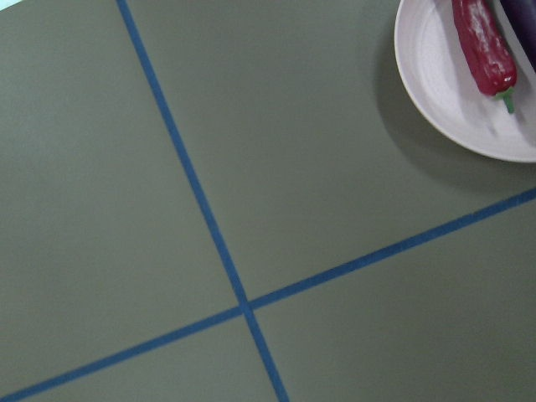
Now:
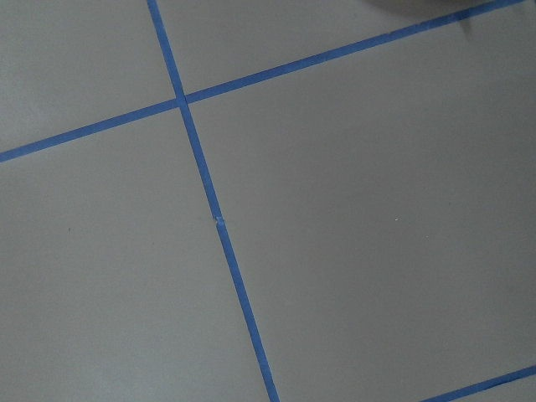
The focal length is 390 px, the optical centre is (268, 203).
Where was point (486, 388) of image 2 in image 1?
out of view
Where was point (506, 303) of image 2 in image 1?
out of view
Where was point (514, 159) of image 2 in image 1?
out of view
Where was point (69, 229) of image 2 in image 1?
out of view
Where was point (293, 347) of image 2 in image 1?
out of view
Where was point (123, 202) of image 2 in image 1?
out of view
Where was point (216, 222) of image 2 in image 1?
out of view
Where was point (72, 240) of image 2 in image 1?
out of view
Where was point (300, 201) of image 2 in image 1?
out of view
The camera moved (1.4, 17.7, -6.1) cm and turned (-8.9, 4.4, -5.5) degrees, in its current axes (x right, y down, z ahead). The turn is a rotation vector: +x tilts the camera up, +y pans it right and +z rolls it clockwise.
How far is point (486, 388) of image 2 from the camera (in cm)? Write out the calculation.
Match in image 1: out of view, so can't triangulate
Depth ≈ 43.0 cm
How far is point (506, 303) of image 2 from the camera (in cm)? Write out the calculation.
Match in image 1: out of view, so can't triangulate
Depth ≈ 42.8 cm
